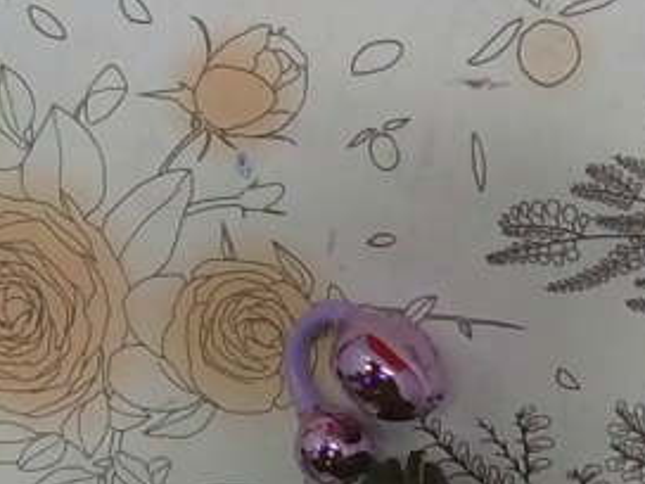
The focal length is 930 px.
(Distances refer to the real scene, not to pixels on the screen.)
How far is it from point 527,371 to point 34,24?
0.317 ft

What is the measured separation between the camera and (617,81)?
5.32 inches

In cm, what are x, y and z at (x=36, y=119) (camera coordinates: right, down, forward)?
(-4.6, -1.9, 16.2)

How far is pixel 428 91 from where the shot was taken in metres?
0.143

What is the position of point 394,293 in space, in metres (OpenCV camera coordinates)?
(0.012, 0.008, 0.147)

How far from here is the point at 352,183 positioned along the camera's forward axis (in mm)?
148

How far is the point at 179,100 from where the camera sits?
155mm

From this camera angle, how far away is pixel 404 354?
0.139 meters

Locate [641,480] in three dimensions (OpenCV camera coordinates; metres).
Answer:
(0.050, 0.037, 0.138)

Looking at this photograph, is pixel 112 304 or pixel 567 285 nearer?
pixel 567 285

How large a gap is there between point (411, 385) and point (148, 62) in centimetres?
6.6

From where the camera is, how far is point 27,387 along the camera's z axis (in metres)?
0.167

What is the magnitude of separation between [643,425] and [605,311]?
0.062ft

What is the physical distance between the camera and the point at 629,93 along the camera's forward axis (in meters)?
0.135

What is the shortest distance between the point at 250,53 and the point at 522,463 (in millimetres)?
77

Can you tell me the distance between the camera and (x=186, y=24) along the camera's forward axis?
0.503 feet

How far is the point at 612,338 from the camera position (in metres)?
0.138

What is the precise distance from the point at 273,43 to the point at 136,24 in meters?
0.023

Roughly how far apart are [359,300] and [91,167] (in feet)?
0.163
